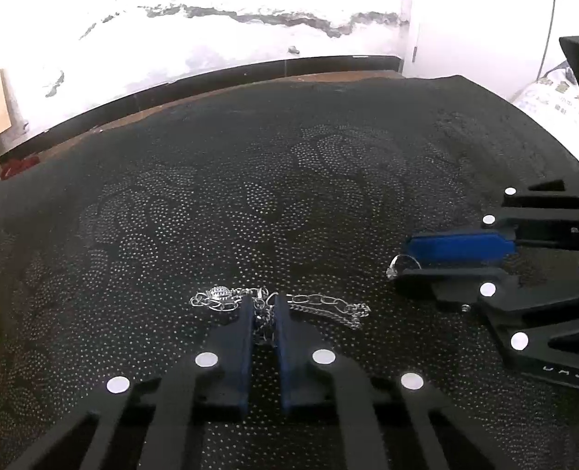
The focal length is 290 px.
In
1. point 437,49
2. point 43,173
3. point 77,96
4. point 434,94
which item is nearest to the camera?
point 43,173

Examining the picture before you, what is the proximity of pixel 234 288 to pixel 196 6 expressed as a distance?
137.3 cm

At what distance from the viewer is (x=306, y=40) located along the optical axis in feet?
4.144

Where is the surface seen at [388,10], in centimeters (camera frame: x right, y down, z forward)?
(65.1, -135.5, 124.4)

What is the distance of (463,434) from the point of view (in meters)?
0.045

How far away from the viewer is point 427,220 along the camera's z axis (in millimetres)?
165

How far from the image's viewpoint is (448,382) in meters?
0.104

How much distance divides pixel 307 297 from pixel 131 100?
4.680 feet

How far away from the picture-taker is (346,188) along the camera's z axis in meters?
0.180

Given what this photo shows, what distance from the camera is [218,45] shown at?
3.654 ft

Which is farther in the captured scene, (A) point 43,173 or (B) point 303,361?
(A) point 43,173

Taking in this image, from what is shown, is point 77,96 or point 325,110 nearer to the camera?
point 325,110

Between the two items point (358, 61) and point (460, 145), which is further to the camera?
point (358, 61)

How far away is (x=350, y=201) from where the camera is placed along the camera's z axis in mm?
173

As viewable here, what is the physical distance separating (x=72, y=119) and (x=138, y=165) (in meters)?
1.351

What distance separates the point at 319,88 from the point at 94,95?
1297 millimetres

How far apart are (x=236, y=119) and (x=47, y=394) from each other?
0.248 meters

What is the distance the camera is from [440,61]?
48.97 inches

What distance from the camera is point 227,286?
0.134m

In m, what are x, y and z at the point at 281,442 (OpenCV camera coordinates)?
(-0.001, 0.083, 0.090)

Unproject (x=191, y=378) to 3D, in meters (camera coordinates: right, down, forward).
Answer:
(-0.026, 0.039, 0.066)

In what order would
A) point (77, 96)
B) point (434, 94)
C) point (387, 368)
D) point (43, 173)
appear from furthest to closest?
1. point (77, 96)
2. point (434, 94)
3. point (43, 173)
4. point (387, 368)

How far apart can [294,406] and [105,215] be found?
16.7 centimetres
